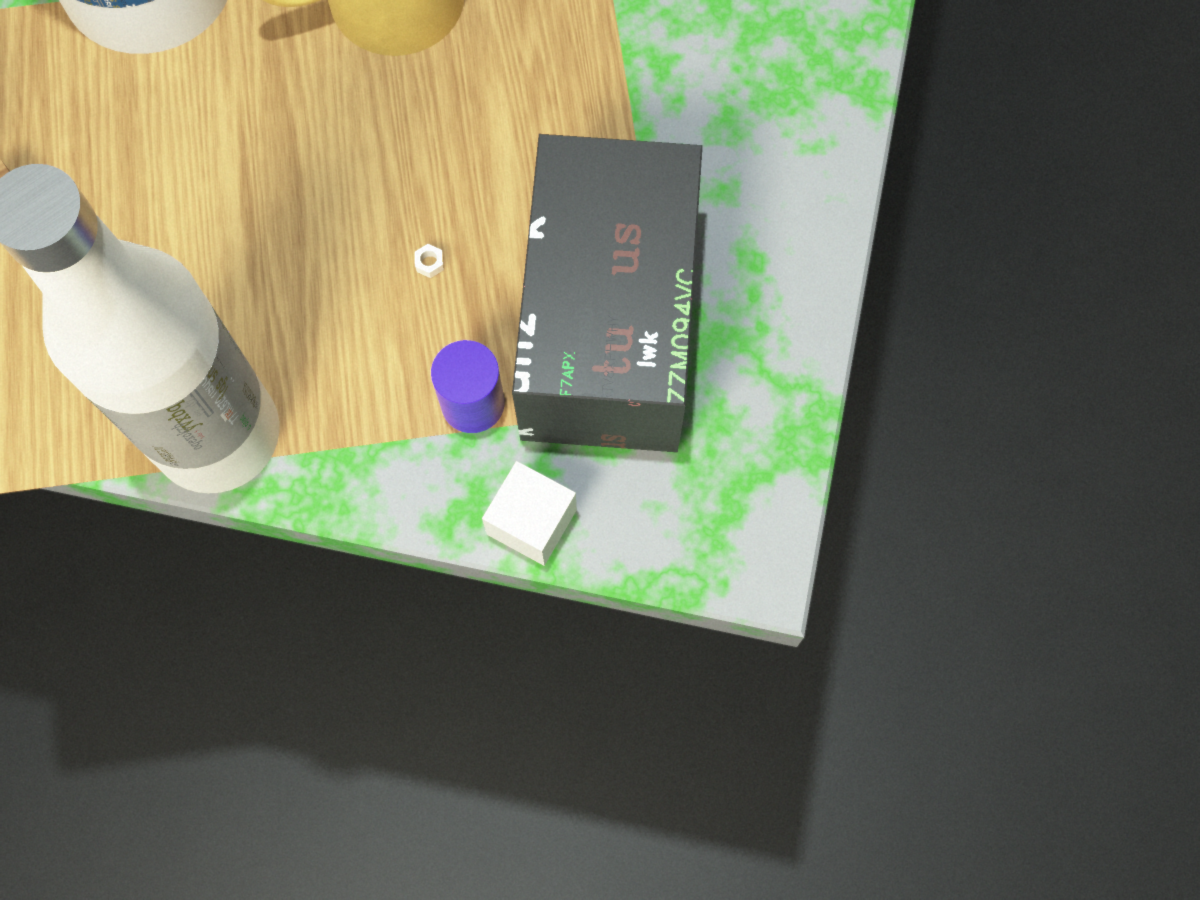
Say the depth of the spot at (129, 378). No need to be exact. Don't use digits.
Five hundred forty-four millimetres

Say the depth of the nut seen at (426, 253). No need to be exact. Don't use digits.
Seven hundred twelve millimetres

Say the depth of the cube seen at (530, 513). No need to be exact. Don't use digits.
Six hundred forty-eight millimetres

Say the depth of the cylinder seen at (468, 386). No need to be exact. Don't use digits.
Six hundred fifty-one millimetres

